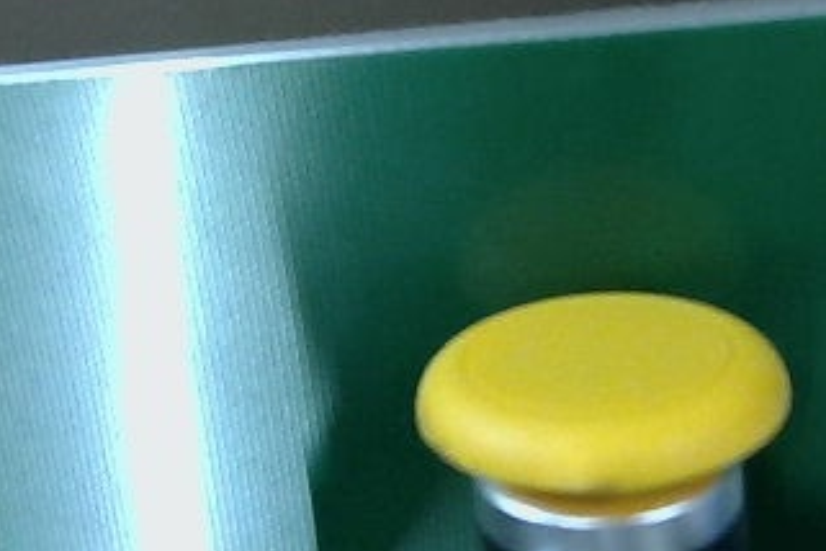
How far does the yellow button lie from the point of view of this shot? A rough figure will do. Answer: about 5 inches
